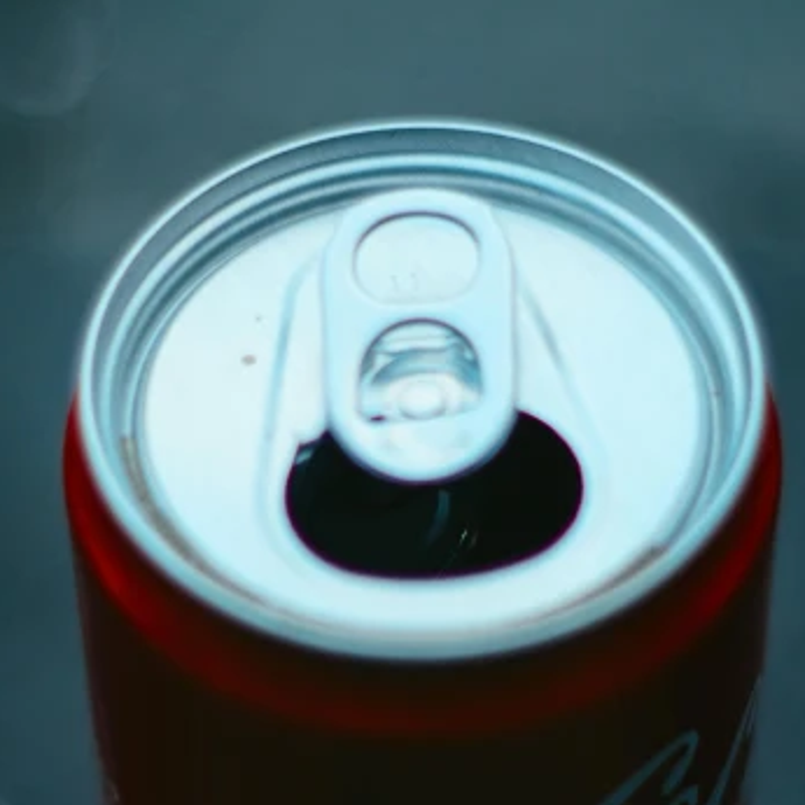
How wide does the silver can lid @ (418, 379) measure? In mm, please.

56 millimetres

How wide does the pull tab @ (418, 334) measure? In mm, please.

16 millimetres

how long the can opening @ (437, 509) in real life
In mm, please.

24 millimetres

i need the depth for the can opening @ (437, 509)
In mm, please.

272 millimetres

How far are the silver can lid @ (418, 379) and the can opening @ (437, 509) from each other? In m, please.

0.011 metres

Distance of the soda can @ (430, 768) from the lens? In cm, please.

25.5 centimetres

